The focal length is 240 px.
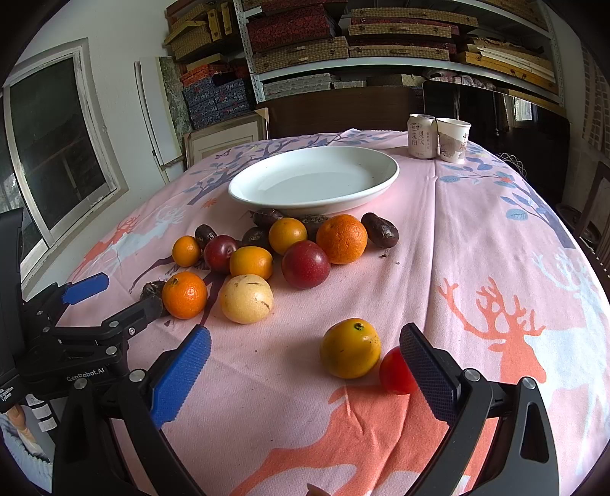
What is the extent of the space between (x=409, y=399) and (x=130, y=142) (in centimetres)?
163.9

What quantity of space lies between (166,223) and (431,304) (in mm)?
421

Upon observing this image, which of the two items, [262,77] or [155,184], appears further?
[155,184]

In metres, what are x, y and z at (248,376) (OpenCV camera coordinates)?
(-0.040, 0.080, 0.144)

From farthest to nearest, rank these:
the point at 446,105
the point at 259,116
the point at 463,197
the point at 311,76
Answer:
the point at 259,116, the point at 311,76, the point at 446,105, the point at 463,197

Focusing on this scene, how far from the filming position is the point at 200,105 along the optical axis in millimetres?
1273

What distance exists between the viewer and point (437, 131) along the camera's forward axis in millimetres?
363

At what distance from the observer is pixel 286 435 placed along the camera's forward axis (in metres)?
0.109

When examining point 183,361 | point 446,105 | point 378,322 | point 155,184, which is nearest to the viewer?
point 183,361

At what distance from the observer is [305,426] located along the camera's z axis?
11.2 centimetres

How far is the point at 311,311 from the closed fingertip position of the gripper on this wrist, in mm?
54

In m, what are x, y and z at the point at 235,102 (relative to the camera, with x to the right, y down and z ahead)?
(-0.467, -1.023, 1.223)

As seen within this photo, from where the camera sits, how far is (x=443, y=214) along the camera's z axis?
0.244 m

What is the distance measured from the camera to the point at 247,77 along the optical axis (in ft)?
3.612

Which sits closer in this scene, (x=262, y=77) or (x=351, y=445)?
(x=351, y=445)

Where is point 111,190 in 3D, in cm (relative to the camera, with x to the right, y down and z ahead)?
(-118.8, -42.2, 101.0)

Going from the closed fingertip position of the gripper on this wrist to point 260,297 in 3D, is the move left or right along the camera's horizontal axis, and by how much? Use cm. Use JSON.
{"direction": "left", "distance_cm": 3.6}

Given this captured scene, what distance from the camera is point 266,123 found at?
1153mm

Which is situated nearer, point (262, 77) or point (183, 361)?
point (183, 361)

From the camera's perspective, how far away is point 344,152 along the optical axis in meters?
0.407

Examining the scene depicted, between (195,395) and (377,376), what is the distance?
0.127 meters

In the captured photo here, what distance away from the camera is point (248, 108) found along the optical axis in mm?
1236

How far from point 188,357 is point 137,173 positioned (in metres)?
1.539

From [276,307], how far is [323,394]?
8.6 centimetres

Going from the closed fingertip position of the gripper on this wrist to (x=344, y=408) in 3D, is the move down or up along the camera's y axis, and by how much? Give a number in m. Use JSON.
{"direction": "down", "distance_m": 0.052}

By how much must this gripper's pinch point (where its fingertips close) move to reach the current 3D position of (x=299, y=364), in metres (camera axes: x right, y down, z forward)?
(-0.006, 0.034, 0.018)

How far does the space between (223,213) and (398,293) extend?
0.920ft
